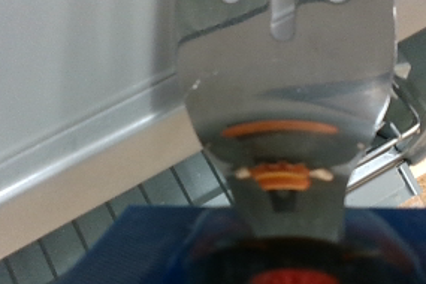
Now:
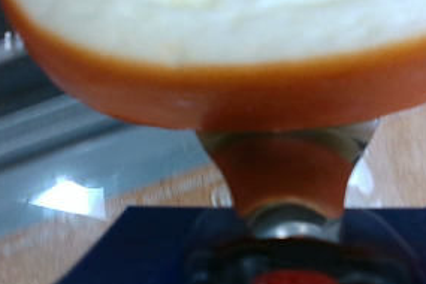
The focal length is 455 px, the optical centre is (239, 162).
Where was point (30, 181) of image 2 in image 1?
out of view
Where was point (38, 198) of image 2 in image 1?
out of view
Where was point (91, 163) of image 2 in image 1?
out of view
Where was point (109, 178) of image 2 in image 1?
out of view
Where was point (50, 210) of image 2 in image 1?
out of view
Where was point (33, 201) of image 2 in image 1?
out of view
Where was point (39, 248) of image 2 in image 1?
out of view
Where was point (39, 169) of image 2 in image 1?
out of view
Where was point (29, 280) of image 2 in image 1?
out of view
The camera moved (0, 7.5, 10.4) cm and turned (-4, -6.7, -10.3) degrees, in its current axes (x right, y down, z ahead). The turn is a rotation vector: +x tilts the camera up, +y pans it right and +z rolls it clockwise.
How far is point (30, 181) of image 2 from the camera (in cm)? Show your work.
Match in image 1: out of view, so can't triangulate
Depth by eye: about 17.8 cm
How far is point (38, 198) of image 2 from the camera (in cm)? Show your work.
Match in image 1: out of view, so can't triangulate
Depth by eye: about 17.9 cm
